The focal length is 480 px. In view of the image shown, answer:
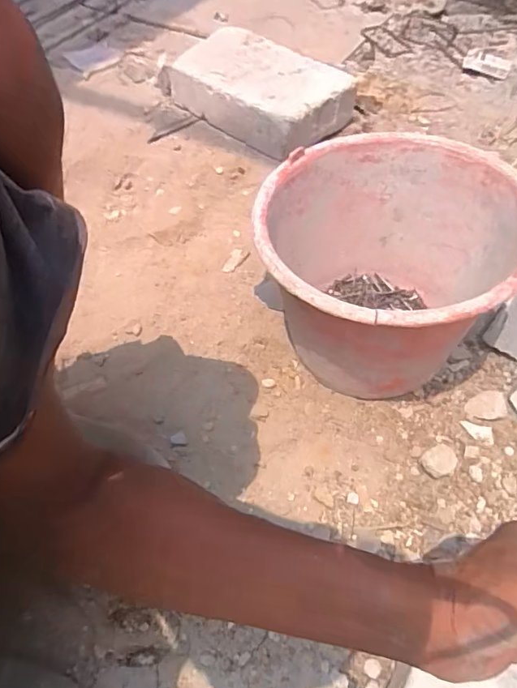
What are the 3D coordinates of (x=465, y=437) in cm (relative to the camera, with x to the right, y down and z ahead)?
(24.7, 11.6, 56.3)

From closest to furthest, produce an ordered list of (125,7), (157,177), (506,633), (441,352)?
(506,633), (441,352), (157,177), (125,7)

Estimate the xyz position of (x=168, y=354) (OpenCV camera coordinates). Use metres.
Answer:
(-0.123, 0.019, 0.648)

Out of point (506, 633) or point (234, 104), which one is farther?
point (234, 104)

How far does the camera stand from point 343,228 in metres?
0.658

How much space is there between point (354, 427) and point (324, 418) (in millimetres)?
38

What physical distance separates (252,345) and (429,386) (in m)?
0.237

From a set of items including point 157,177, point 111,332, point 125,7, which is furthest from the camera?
point 125,7

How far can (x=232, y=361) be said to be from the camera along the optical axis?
0.637 metres

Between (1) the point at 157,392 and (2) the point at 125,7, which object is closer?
(1) the point at 157,392

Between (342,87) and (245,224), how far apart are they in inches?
13.13

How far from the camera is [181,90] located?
0.976 m

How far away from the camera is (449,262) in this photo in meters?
0.625

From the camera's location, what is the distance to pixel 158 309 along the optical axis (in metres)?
0.694

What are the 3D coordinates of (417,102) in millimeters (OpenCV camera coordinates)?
(315, -467, 1030)

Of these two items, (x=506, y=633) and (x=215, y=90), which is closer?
(x=506, y=633)

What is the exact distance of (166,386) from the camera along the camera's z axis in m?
0.613

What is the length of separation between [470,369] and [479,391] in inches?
1.23

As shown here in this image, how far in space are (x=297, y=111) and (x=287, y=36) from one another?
18.73 inches

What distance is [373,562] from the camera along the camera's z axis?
26.3cm

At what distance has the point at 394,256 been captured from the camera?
66.6 cm

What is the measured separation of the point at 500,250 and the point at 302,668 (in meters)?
0.489

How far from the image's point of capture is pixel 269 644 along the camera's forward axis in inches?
17.21
